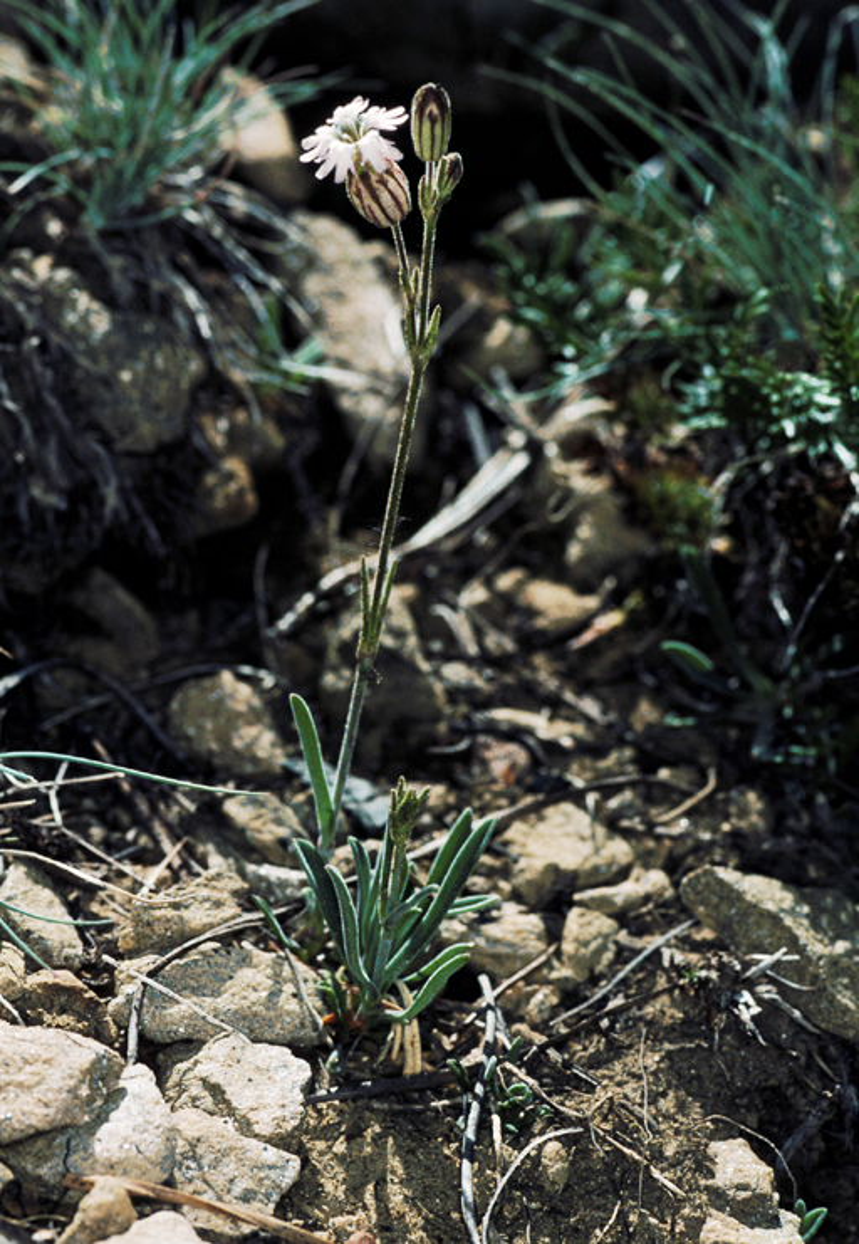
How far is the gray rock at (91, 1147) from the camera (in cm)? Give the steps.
Opposite edges: (7, 1166), (151, 1071)
Real size ≈ 25.2 cm
Size in pixels = sqrt((151 - 7)^2 + (1166 - 1071)^2) = 173 px
Focal length ≈ 1040 px
Depth = focal length * real size / size in pixels = 1040 * 25.2 / 173 = 151.5 cm
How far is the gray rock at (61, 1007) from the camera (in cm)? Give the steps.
Opposite edges: (17, 1002), (117, 1028)
Real size ≈ 17.4 cm
Size in pixels = sqrt((117 - 17)^2 + (1028 - 1002)^2) = 103 px
Depth = focal length * real size / size in pixels = 1040 * 17.4 / 103 = 175.7 cm
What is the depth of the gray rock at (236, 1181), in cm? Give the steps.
Opposite edges: (226, 1120), (226, 1240)
Real size ≈ 18.5 cm
Size in pixels = 1240 - 1120 = 120 px
Depth = focal length * real size / size in pixels = 1040 * 18.5 / 120 = 160.3 cm
